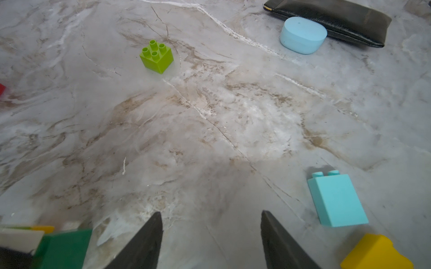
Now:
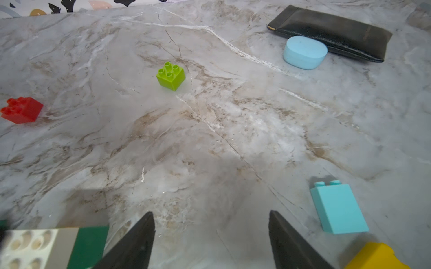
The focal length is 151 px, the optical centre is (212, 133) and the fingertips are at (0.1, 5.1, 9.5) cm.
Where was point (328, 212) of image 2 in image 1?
[326, 204]
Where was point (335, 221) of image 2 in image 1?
[333, 213]
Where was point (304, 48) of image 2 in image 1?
[303, 30]
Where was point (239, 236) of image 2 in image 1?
[232, 231]
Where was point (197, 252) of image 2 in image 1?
[185, 251]
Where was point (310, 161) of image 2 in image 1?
[308, 150]
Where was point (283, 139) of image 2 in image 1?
[279, 127]
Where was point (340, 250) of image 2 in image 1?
[337, 243]
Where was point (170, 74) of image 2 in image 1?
[155, 53]
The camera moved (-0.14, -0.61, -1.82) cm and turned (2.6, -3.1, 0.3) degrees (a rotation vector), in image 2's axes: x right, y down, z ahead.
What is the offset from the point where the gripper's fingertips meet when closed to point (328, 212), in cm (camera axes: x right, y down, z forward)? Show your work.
Match in image 1: (326, 204)
Lens distortion: small
Without the rotation = (326, 204) rotated by (-2.6, 3.1, -0.3) degrees = (343, 215)
Parallax in x = 343 - 328 = 15 px
Pixels from centre = 343 - 212 = 131 px
Depth = (focal length * move right - pixels from centre * move ahead) / parallax = (151 * (-0.14) - 131 * (-1.82)) / 15 = (-21.14 - (-238.42)) / 15 = 217.28 / 15 = 14.5 cm
Right of the camera: about 11.1 cm
Down from the camera: about 7.1 cm
From the fingertips = (right, down, depth) - fingertips = (11.1, 7.1, 14.5) - (0.1, 5.1, 9.5) = (11.0, 2.0, 5.0) cm
Between the fingers? no
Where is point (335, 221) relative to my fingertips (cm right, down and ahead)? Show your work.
Match in image 1: (333, 213)
Lens distortion: small
Without the rotation = (333, 213) rotated by (-2.6, 3.1, -0.3) degrees = (351, 225)
Parallax in x = 351 - 335 = 16 px
Pixels from centre = 351 - 212 = 139 px
Depth = (focal length * move right - pixels from centre * move ahead) / parallax = (151 * (-0.14) - 139 * (-1.82)) / 16 = (-21.14 - (-252.98)) / 16 = 231.84 / 16 = 14.5 cm
Right of the camera: about 11.8 cm
Down from the camera: about 7.8 cm
From the fingertips = (right, down, depth) - fingertips = (11.8, 7.8, 14.5) - (0.1, 5.1, 9.5) = (11.7, 2.7, 5.0) cm
Between the fingers? no
